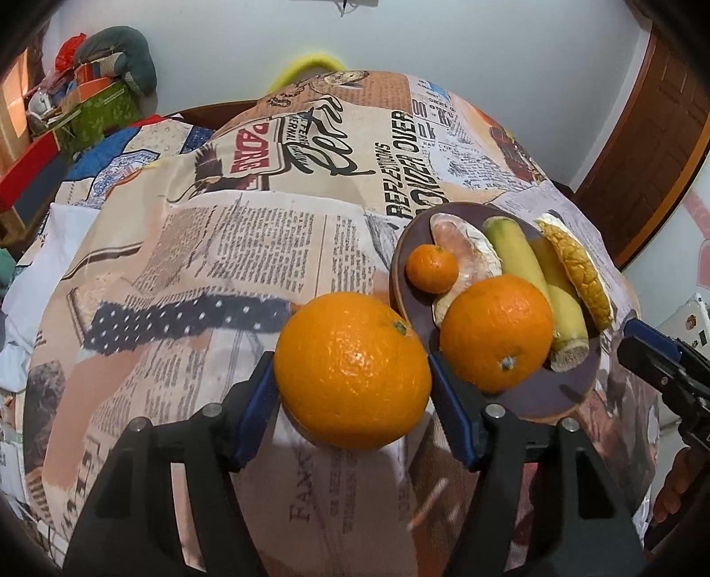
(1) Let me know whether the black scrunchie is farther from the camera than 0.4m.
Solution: Not found
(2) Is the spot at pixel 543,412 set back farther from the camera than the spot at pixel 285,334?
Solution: Yes
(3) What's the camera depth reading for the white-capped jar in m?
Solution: Not visible
